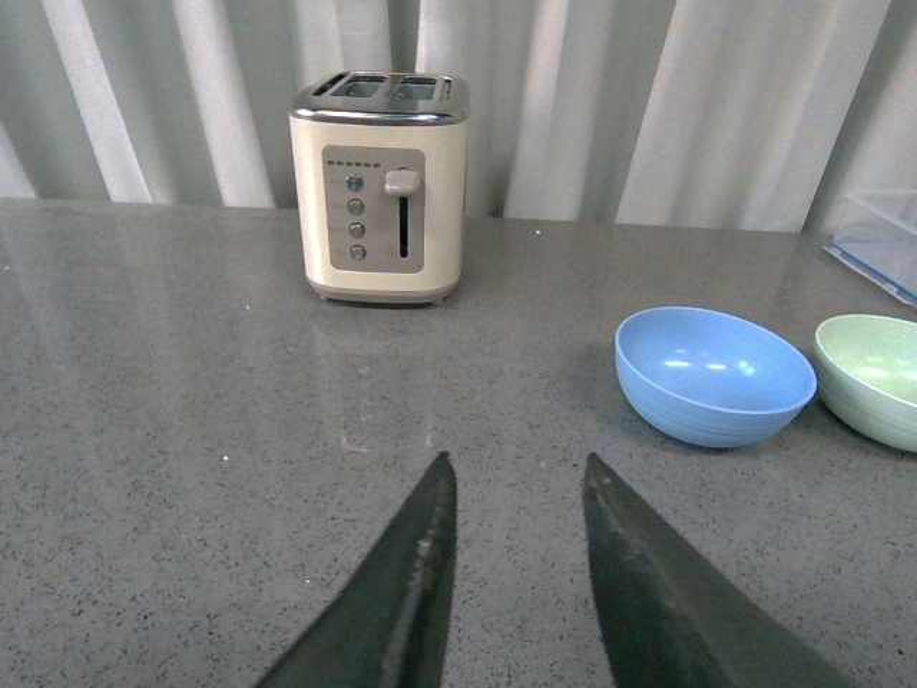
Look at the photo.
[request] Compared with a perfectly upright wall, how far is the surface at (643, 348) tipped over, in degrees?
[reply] 25
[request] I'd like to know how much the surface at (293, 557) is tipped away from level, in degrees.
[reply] 0
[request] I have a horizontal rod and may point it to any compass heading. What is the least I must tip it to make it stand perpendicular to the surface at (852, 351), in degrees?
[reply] 29
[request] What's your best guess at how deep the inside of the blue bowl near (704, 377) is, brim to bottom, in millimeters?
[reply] 47
